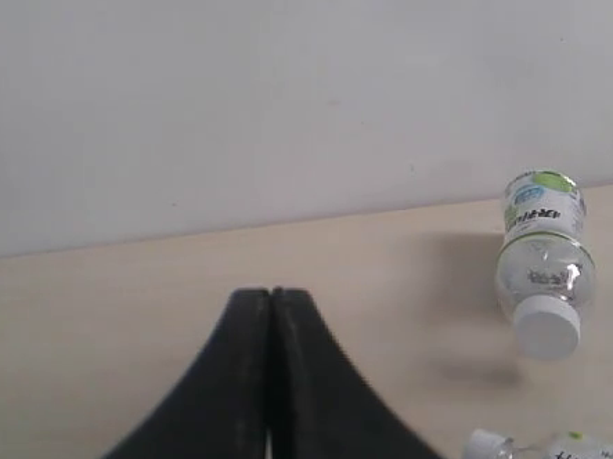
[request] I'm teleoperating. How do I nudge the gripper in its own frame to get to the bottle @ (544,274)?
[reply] 0.181 m to the right, 0.162 m down and 0.300 m forward
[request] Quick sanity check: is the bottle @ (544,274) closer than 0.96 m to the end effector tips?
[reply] yes
